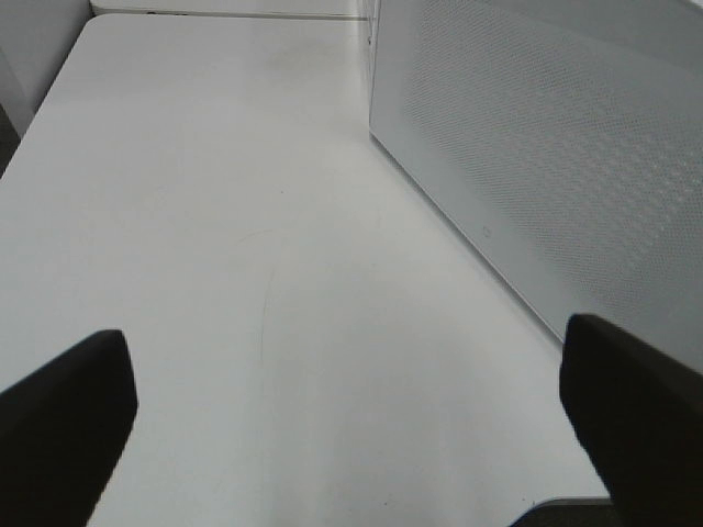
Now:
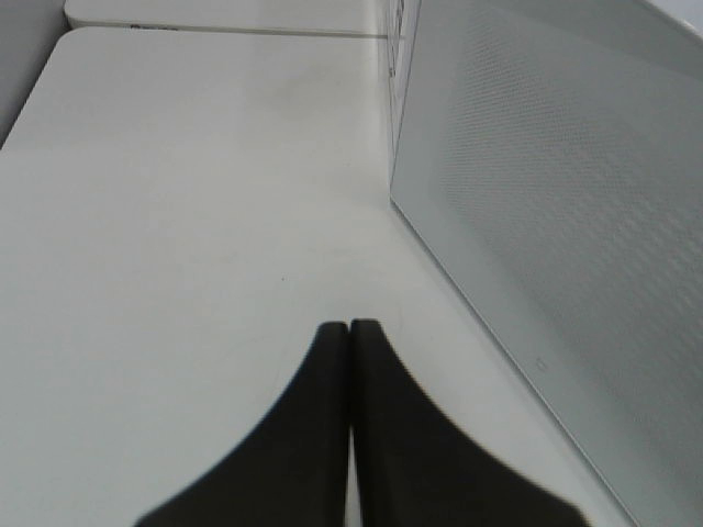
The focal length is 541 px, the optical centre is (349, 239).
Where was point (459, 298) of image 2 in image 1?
[426, 205]
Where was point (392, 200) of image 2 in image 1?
[371, 133]
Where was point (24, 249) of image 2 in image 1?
[65, 174]
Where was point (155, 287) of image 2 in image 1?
[175, 199]
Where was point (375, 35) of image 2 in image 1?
[356, 18]
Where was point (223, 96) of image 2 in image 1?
[227, 63]
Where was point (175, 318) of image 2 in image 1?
[192, 221]
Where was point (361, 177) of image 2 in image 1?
[345, 121]
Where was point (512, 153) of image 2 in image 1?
[454, 55]
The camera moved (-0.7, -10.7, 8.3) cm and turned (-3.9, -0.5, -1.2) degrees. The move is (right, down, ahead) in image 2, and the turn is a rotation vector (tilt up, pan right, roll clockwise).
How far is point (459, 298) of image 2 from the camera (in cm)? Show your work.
In image 1: (426, 205)
Lens distortion: small
With the camera's turn undone = (426, 205) rotated by (3.9, 0.5, 1.2) degrees = (432, 169)
Shift in y = 169 - 298 = -129 px
Pixels from centre = 169 - 239 = -70 px
Depth = (focal length * move down - pixels from centre * move ahead) / shift = (541 * (-10.7) - (-70) * 8.3) / (-129) = (-5788.7 - (-581)) / (-129) = -5207.7 / (-129) = 40.4 cm
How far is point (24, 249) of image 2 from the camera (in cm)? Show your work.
In image 1: (65, 174)
Lens distortion: small
With the camera's turn undone = (65, 174) rotated by (3.9, 0.5, 1.2) degrees = (70, 131)
Shift in y = 131 - 249 = -118 px
Pixels from centre = 131 - 239 = -108 px
Depth = (focal length * move down - pixels from centre * move ahead) / shift = (541 * (-10.7) - (-108) * 8.3) / (-118) = (-5788.7 - (-896.4)) / (-118) = -4892.3 / (-118) = 41.5 cm
